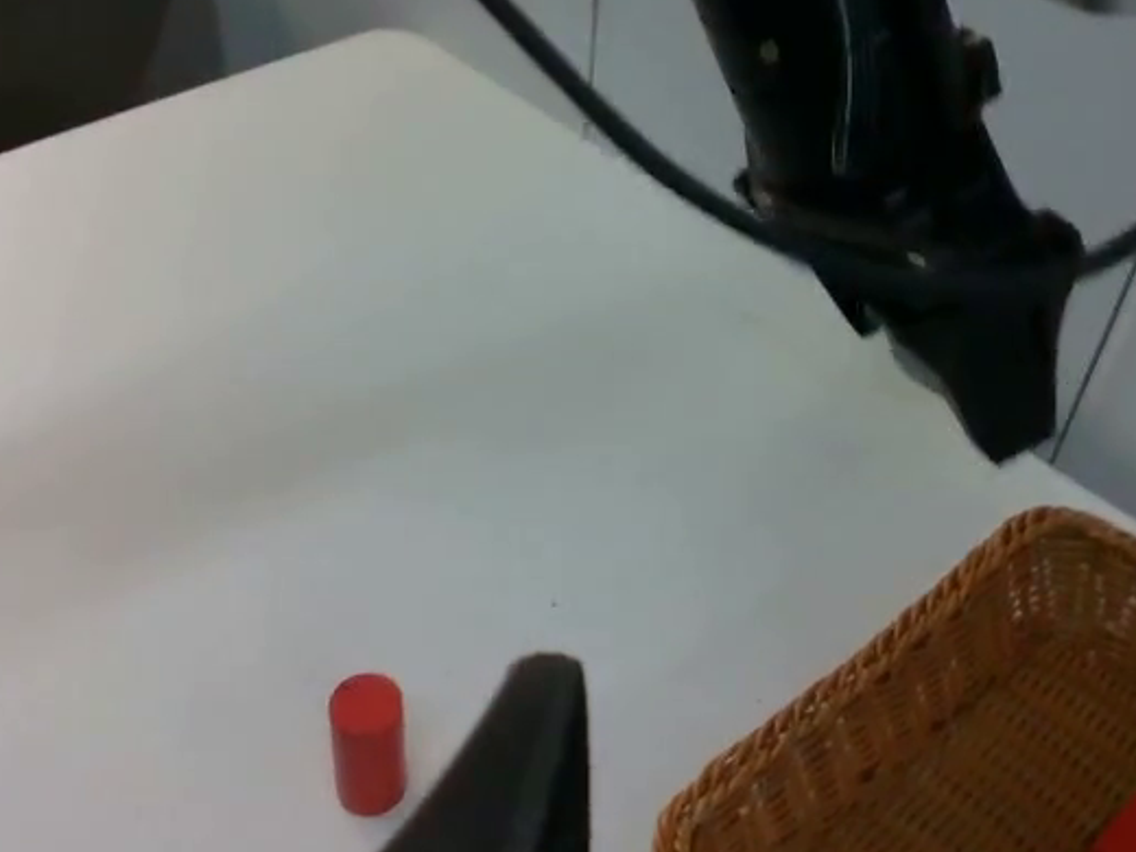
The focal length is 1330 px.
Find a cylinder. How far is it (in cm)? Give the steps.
Pixel: (365, 743)
Opposite edges: (332, 746), (402, 743)
Size in the image = √((402 - 332)² + (746 - 743)²) = 70 px
True size ≈ 2.7 cm
Distance = focal length · true size / size in the image = 1330 · 2.7 / 70 = 51.3 cm
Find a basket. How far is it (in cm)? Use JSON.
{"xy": [912, 700], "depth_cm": 58.1}
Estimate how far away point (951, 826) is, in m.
0.563
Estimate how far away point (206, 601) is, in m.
0.627
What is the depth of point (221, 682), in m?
0.595
